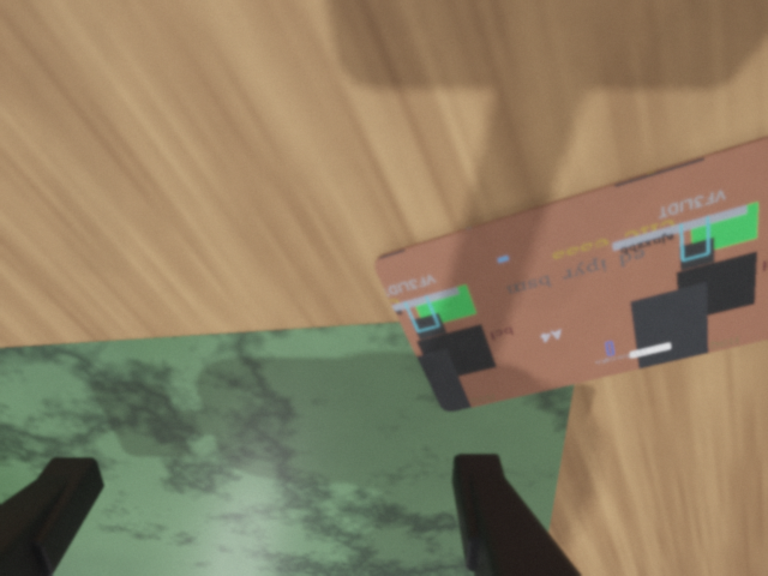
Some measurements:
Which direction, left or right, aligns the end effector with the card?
right
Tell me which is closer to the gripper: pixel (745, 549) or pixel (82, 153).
pixel (82, 153)
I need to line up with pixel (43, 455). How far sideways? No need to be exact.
left 8 centimeters
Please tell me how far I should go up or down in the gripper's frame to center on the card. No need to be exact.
up 5 centimeters
